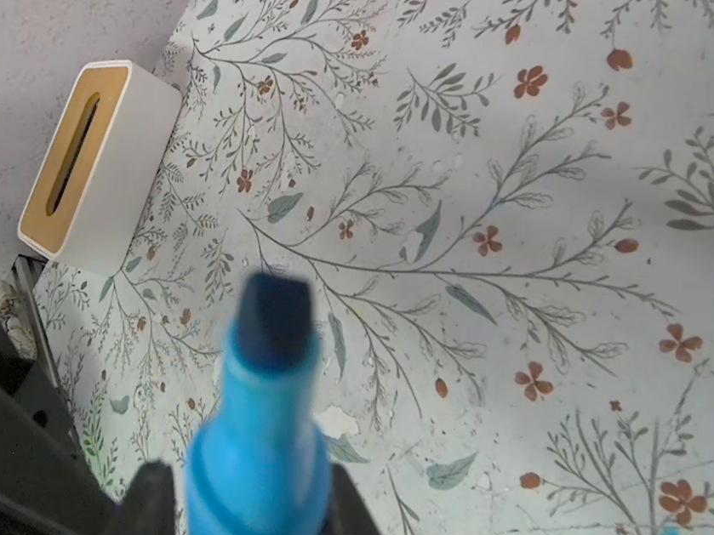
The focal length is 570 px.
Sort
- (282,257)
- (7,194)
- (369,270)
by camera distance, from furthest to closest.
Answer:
1. (7,194)
2. (282,257)
3. (369,270)

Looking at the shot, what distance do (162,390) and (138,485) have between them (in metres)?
0.350

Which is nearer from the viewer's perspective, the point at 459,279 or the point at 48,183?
the point at 459,279

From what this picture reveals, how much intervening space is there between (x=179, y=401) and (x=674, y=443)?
0.928 ft

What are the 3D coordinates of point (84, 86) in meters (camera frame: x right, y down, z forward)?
(-0.269, -0.166, 0.506)

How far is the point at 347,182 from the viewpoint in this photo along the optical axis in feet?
1.167

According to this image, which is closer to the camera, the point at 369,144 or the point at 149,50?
the point at 369,144

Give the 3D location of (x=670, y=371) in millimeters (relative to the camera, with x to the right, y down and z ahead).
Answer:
(110, 32, 244)

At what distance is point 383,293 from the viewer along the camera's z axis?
0.323 m

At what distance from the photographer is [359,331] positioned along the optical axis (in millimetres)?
326

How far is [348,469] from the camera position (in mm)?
312

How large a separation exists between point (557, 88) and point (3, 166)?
0.569m

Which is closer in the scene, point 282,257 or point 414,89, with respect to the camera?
point 414,89

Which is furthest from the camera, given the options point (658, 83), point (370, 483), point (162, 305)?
point (162, 305)

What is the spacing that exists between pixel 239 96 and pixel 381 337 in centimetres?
23.6

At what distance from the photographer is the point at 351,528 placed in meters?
0.084

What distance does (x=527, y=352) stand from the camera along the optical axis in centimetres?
27.4

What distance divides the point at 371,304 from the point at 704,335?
0.143 m

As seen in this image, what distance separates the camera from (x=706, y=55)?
10.18 inches

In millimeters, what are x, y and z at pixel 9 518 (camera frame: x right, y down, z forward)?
(-70, 47, 111)

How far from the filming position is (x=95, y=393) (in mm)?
463

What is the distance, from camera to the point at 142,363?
43.7cm

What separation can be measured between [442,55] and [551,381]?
0.574ft
